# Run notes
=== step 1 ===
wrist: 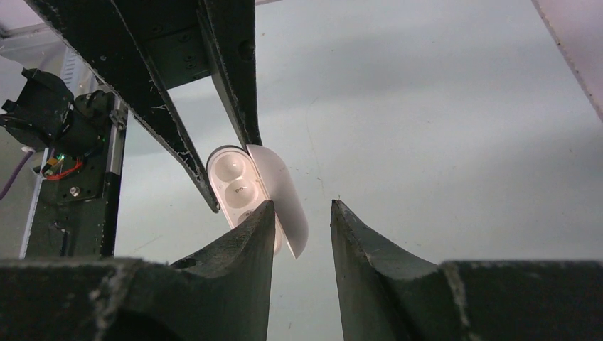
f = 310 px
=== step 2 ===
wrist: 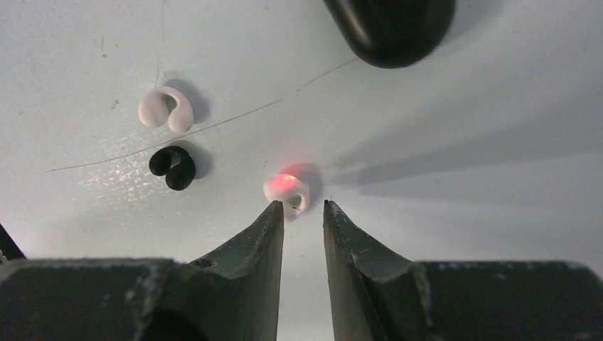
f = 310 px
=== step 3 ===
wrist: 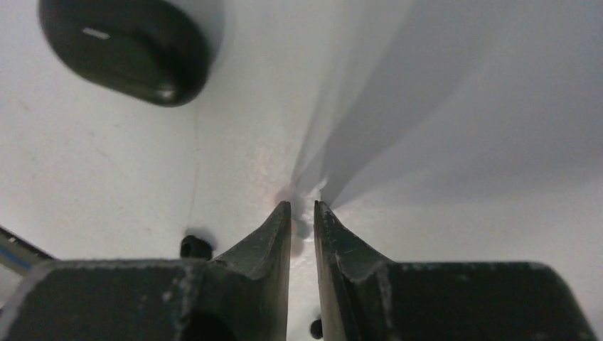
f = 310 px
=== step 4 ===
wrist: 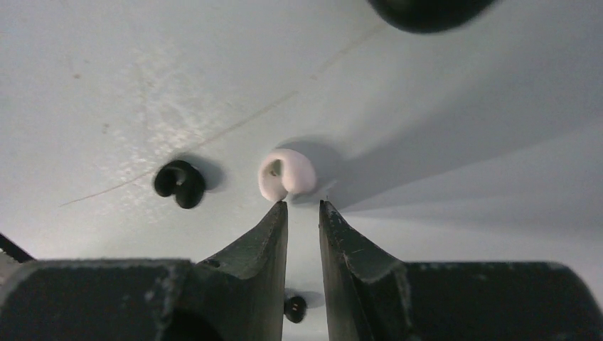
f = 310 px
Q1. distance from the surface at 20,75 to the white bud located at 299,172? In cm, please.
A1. 14.1 centimeters

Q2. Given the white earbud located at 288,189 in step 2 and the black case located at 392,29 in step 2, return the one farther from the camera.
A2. The white earbud

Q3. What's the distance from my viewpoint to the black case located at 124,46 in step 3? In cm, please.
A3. 10.2 centimeters

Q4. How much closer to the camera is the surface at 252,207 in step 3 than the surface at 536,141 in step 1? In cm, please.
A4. 25.0 centimeters

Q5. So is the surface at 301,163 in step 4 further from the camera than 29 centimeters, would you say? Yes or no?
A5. No

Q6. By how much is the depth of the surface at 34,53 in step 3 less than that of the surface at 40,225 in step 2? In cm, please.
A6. 9.4 centimeters

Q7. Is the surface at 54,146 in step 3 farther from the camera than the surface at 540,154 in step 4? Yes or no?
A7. Yes

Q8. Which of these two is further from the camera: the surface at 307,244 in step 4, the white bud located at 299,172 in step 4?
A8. The surface at 307,244 in step 4

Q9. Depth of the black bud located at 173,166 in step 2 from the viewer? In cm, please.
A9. 17.1 centimeters

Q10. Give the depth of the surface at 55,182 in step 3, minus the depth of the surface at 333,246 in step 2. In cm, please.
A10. 13.0 centimeters

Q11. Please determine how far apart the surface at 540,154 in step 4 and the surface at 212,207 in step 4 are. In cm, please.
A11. 15.1 centimeters

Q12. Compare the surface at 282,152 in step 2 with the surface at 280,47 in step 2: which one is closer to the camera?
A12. The surface at 280,47 in step 2

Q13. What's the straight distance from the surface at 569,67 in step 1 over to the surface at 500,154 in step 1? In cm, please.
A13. 18.6 centimeters

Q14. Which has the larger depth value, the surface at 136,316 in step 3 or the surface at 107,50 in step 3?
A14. The surface at 107,50 in step 3

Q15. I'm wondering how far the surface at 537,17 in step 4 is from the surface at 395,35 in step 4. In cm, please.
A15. 4.0 centimeters

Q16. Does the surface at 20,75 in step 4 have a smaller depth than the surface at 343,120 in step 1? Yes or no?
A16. Yes

